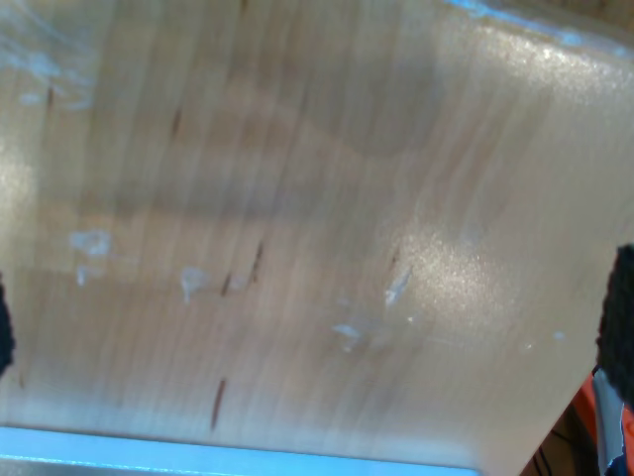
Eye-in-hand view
What distance is point <464, 445> from the camera at?
A: 16.0 cm B: 34.0 cm
Answer: A
Has point <458, 448> got more than 6.6 cm of space between it and the camera?
A: No B: Yes
Answer: B
Would you say point <423, 443> sits under 20 cm away from the camera?
A: Yes B: No
Answer: A
